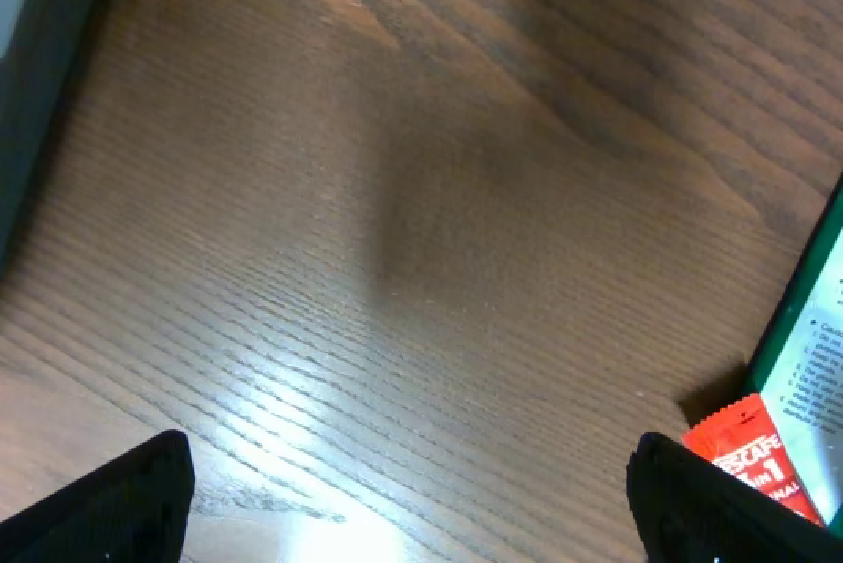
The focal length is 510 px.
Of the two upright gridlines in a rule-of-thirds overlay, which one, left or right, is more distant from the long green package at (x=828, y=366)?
Left.
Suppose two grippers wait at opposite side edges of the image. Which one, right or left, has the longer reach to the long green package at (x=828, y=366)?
Left.
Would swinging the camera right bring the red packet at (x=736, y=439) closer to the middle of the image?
Yes.
